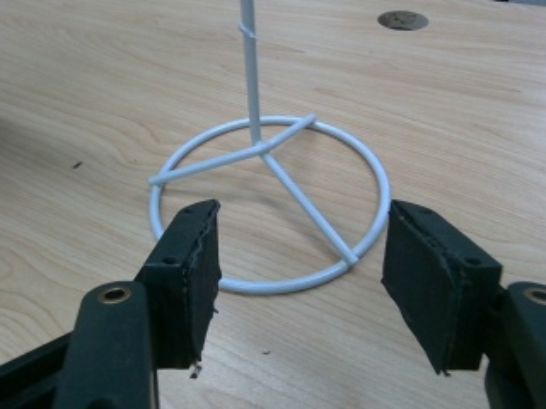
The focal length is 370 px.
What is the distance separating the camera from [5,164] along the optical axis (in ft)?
0.798

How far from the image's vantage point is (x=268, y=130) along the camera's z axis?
0.833 ft

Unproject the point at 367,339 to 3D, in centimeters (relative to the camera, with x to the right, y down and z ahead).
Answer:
(3.9, 5.7, 15.5)

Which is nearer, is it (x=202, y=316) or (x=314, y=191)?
(x=202, y=316)

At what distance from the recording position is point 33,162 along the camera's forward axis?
0.800 ft

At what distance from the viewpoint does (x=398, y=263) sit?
0.095 metres

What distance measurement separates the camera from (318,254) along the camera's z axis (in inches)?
7.25

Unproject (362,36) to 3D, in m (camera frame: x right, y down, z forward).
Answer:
(0.084, -0.157, 0.346)

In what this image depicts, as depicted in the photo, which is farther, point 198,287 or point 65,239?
point 65,239

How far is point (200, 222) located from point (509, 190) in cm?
19.1

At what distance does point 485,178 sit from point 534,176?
28mm

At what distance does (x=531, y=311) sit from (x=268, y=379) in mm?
108

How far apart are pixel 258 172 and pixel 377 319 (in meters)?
0.110

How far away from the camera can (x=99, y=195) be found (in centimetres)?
22.0

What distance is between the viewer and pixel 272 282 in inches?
6.74

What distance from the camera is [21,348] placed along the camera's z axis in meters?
0.159

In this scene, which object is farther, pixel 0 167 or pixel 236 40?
pixel 236 40
